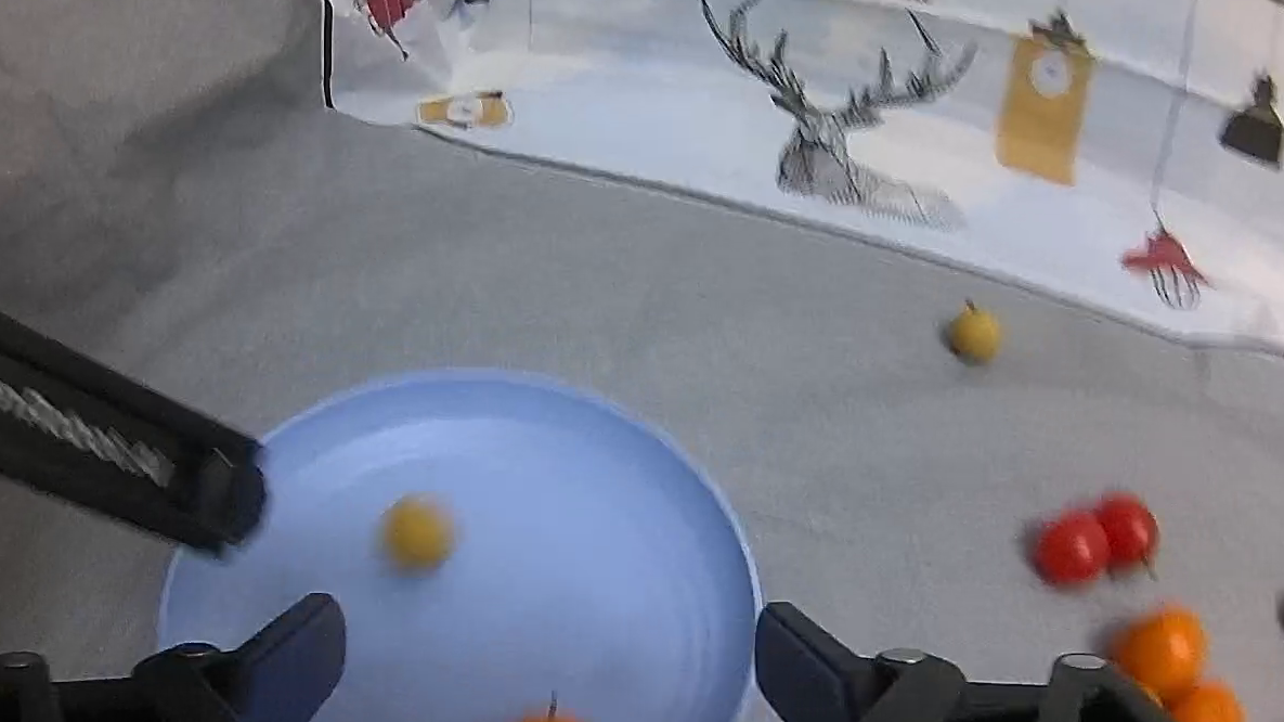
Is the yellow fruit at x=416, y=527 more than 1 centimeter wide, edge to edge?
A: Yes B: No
A
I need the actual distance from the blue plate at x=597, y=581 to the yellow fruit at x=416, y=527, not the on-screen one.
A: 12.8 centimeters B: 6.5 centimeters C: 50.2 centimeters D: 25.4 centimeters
B
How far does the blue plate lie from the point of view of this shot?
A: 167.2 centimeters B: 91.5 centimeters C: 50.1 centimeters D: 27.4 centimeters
D
